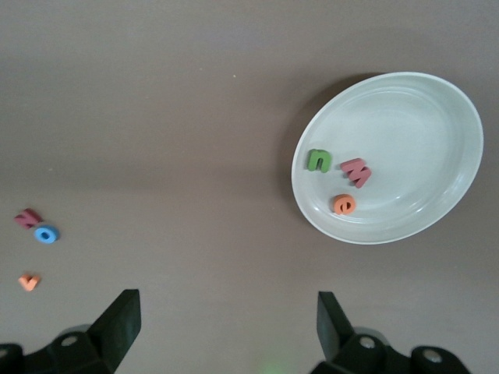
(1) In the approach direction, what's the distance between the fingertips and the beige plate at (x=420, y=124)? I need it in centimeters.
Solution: 16.4
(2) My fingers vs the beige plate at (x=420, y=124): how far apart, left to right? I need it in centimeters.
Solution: right by 19.2
